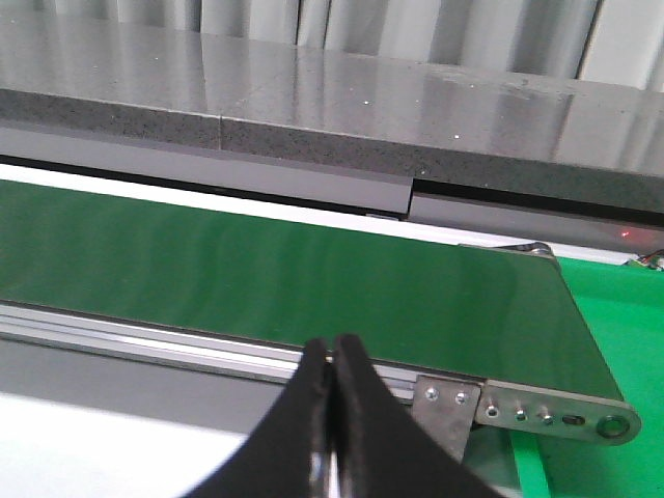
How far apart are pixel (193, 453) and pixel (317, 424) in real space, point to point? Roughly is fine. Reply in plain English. approx 10 inches
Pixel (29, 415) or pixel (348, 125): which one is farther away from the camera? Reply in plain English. The more distant is pixel (348, 125).
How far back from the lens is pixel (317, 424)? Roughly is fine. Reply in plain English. Depth: 3 inches.
